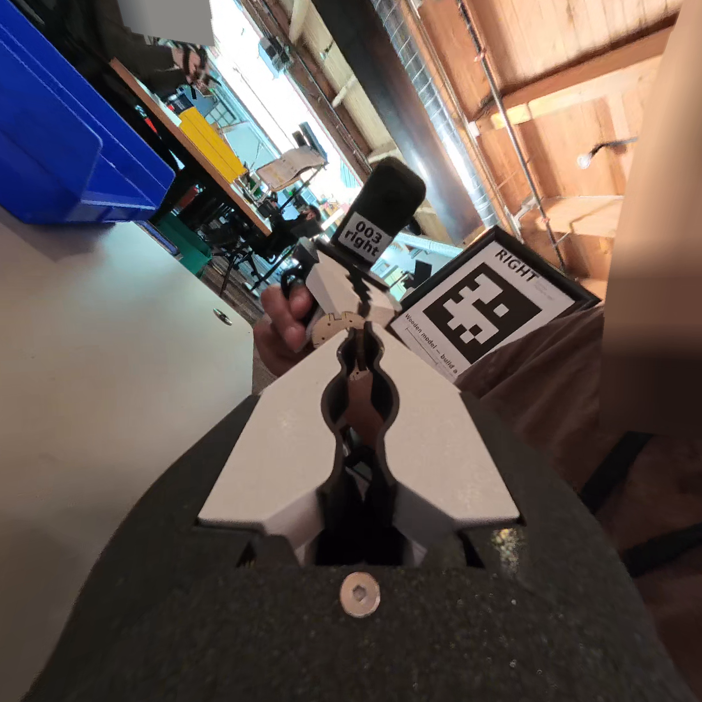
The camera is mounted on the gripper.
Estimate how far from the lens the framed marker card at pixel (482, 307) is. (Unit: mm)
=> 607 millimetres.
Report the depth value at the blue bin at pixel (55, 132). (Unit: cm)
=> 27.8 centimetres.
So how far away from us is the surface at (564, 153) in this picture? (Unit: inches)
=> 133.3 inches.
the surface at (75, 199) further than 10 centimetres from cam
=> Yep.
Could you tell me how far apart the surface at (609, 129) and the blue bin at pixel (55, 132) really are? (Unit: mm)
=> 3954 millimetres.
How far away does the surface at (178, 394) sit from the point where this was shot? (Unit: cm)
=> 29.9 centimetres.
